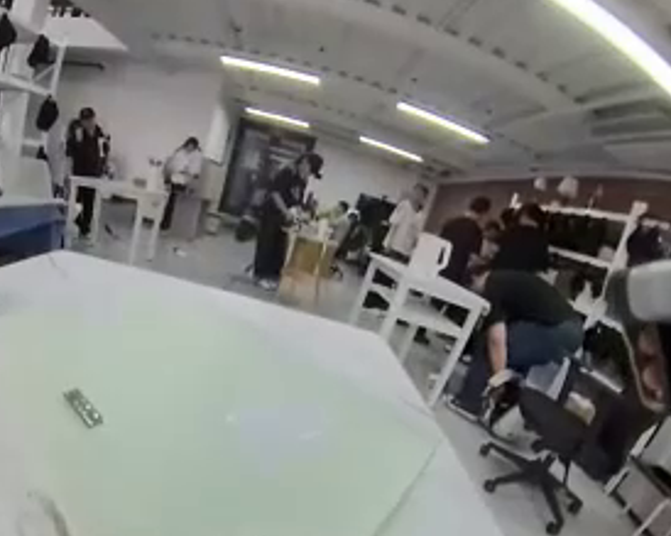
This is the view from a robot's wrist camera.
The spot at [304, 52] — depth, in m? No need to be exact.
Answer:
4.6
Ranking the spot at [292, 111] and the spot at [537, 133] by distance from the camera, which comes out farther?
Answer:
spot at [292, 111]
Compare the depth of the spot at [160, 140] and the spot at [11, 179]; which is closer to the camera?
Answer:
spot at [11, 179]
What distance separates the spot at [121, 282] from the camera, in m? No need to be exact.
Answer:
0.6
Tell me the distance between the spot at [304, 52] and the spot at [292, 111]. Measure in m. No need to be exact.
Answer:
1.5
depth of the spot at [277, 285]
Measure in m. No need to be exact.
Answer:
4.2
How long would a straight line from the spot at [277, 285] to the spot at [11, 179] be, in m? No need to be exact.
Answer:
2.8
